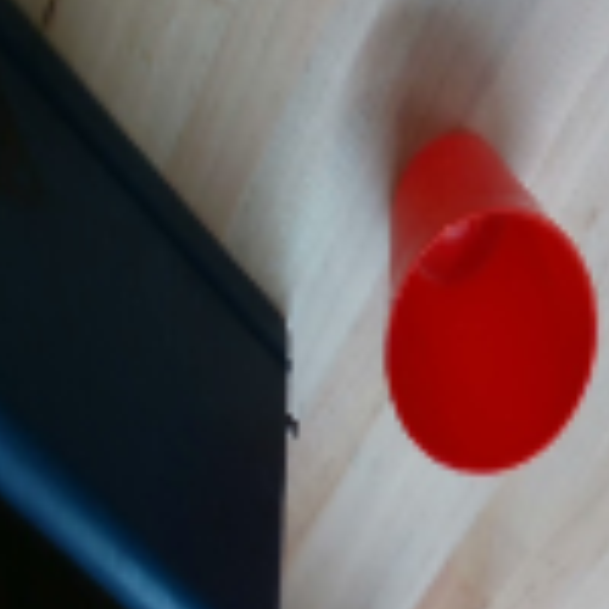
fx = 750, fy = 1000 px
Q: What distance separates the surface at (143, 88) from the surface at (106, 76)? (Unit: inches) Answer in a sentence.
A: The straight-line distance between the surface at (143, 88) and the surface at (106, 76) is 0.6 inches.
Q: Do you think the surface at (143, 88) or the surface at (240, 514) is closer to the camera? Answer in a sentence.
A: Between the surface at (143, 88) and the surface at (240, 514), the one closer to the camera is the surface at (240, 514).
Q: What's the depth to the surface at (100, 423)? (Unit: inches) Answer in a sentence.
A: Relative to the camera, the surface at (100, 423) sits at a depth of 8.0 inches.
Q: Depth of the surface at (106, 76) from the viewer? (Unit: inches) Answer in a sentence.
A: In camera coordinates, the surface at (106, 76) has a depth of 12.4 inches.
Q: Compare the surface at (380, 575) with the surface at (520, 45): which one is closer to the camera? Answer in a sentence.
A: In the depth comparison of the surface at (380, 575) and the surface at (520, 45), the closer one is the surface at (520, 45).
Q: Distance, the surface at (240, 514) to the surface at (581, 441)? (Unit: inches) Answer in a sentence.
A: The vector from the surface at (240, 514) to the surface at (581, 441) has a length of 8.4 inches.
